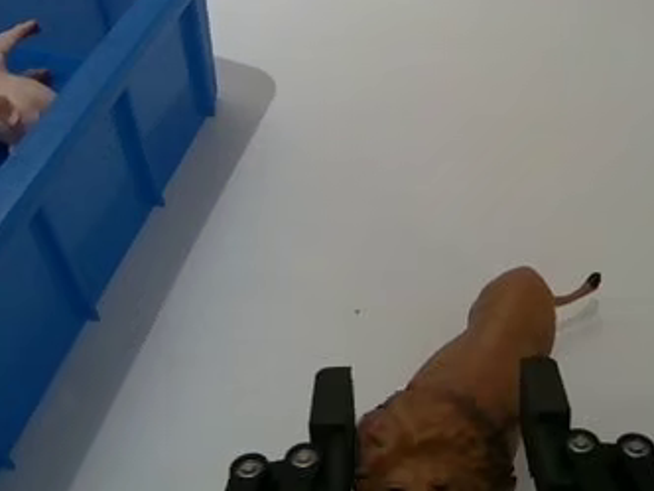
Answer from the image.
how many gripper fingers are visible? two
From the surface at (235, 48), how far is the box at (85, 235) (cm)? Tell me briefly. It's about 13.0 cm.
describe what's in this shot A black gripper is positioned around a toy lion on a white surface, next to a blue bin with a pinkish toy figure inside.
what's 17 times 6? 17 times 6 is 102.
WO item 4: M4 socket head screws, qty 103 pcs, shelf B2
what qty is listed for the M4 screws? 103 pcs
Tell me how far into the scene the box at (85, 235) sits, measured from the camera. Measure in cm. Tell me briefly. About 22.9 cm from the camera.
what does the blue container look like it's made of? It looks like it's made of plastic.
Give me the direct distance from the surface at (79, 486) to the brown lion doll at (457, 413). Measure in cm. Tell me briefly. I get 10.8 cm.
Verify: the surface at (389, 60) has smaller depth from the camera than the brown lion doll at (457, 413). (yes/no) no
